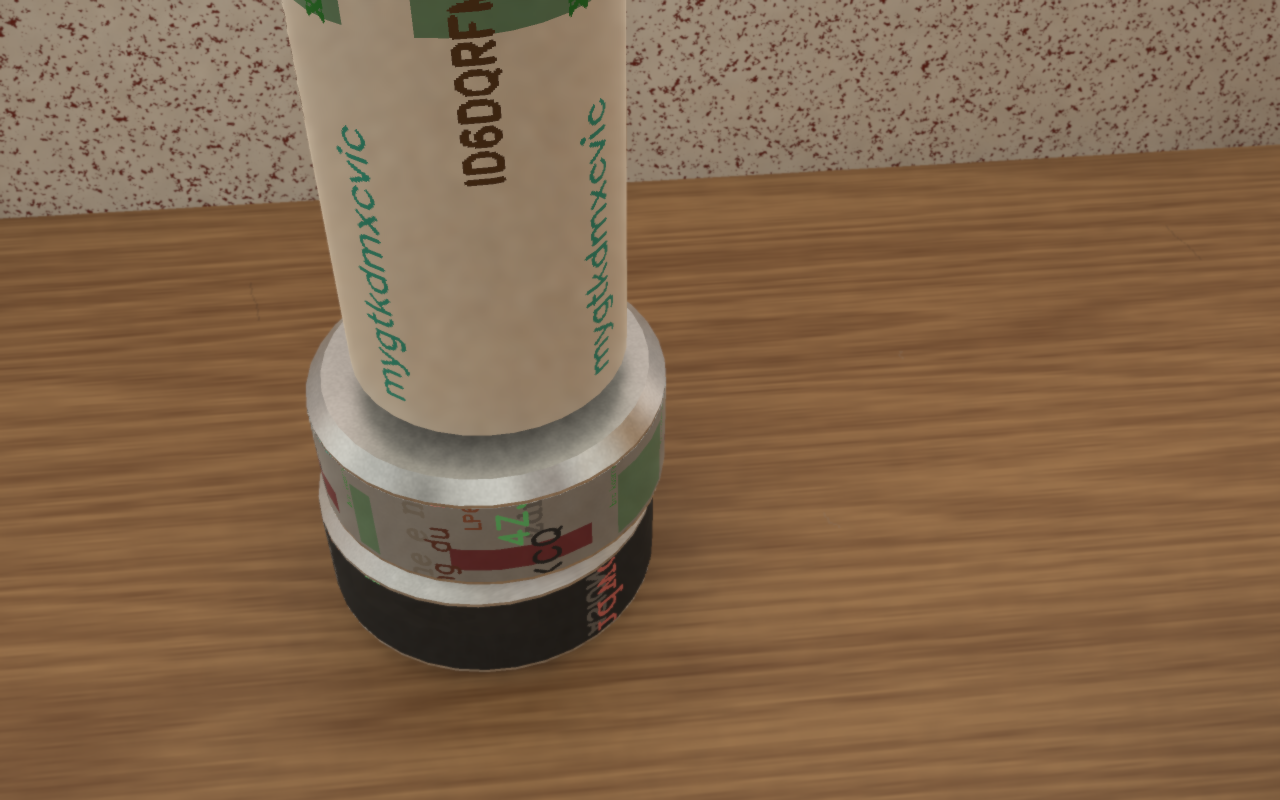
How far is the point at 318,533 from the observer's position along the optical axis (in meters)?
0.373

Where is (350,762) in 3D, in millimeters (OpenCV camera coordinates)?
(-69, 86, 322)

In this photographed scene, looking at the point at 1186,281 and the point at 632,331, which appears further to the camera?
the point at 1186,281

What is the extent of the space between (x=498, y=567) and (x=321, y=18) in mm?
129

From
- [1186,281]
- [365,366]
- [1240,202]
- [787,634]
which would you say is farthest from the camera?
[1240,202]

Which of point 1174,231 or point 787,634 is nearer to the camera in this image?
point 787,634

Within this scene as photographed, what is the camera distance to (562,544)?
308 millimetres

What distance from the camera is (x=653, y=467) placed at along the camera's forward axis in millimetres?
324

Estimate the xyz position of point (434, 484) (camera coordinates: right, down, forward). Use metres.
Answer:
(-0.044, 0.018, 0.293)

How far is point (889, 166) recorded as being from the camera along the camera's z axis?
502 millimetres

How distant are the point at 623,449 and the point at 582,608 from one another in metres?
0.049

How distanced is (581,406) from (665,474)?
0.309 ft

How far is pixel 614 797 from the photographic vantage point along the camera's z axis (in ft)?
1.036

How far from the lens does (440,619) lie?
0.322 metres

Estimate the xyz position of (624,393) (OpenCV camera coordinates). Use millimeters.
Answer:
(-4, -1, 312)

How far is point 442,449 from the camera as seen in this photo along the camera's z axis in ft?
0.981

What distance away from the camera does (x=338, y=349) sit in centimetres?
32.3

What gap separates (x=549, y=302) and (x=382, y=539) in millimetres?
75

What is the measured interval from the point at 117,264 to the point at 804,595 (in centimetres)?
26.0

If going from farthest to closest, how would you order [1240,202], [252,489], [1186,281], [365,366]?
[1240,202] > [1186,281] > [252,489] > [365,366]

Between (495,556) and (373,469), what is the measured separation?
0.110ft

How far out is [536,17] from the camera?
23.1 cm

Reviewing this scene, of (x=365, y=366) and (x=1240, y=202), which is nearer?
(x=365, y=366)
